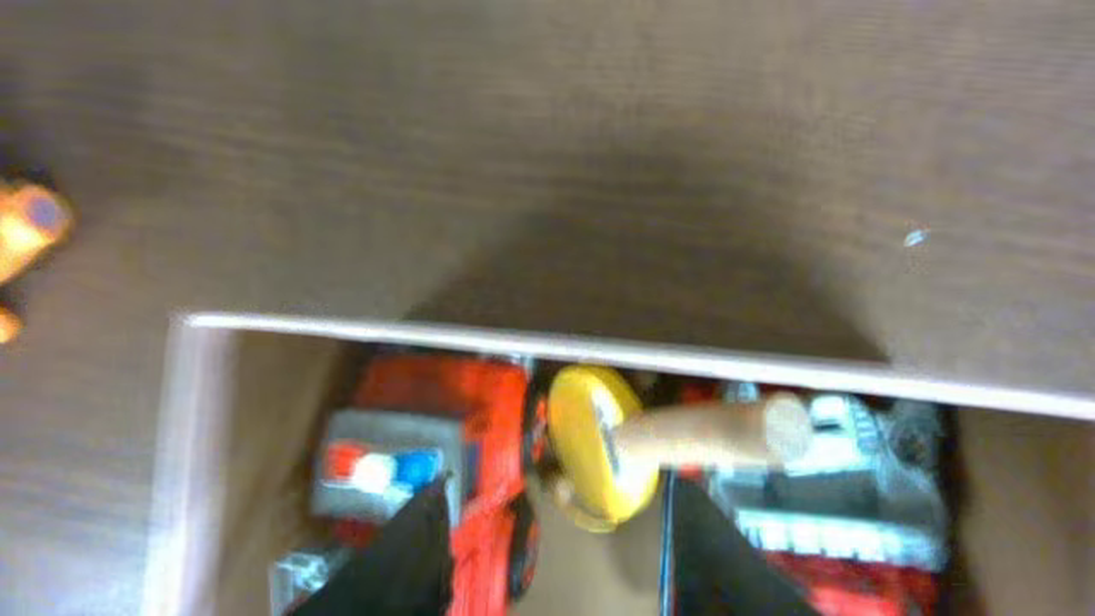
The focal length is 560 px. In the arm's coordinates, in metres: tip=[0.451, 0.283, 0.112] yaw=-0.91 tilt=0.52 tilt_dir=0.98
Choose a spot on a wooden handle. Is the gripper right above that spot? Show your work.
Wooden handle: at (750, 433)
Going straight down, the gripper lands at: (588, 434)
Gap right in the image ≈ 0.039 m
Gap up in the image ≈ 0.009 m
Image right, in the arm's axes = (cos(yaw), sin(yaw)) = (cos(-0.91), sin(-0.91)) = (0.614, -0.790)
Image up, in the arm's axes = (-sin(yaw), cos(yaw)) = (0.790, 0.614)
Move = gap right · image right + gap up · image up = 0.039 · (0.614, -0.790) + 0.009 · (0.790, 0.614) = (0.031, -0.025) m
Target = tip + move = (0.451, 0.283) + (0.031, -0.025) = (0.482, 0.258) m
Length of the move = √(0.031² + (-0.025)²) = 0.040 m
Lined up (within 0.02 m)? 0.040 ≥ 0.02, so no
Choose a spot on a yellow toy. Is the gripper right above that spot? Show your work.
Yellow toy: at (36, 213)
Going straight down, the gripper lands at: (588, 434)
Gap right in the image ≈ -0.244 m
Gap up in the image ≈ 0.083 m
Image right, in the arm's axes = (cos(yaw), sin(yaw)) = (cos(-0.91), sin(-0.91)) = (0.614, -0.790)
Image up, in the arm's axes = (-sin(yaw), cos(yaw)) = (0.790, 0.614)
Move = gap right · image right + gap up · image up = -0.244 · (0.614, -0.790) + 0.083 · (0.790, 0.614) = (-0.084, 0.244) m
Target = tip + move = (0.451, 0.283) + (-0.084, 0.244) = (0.367, 0.527) m
Length of the move = √((-0.084)² + 0.244²) = 0.258 m
Lined up (within 0.02 m)? 0.258 ≥ 0.02, so no
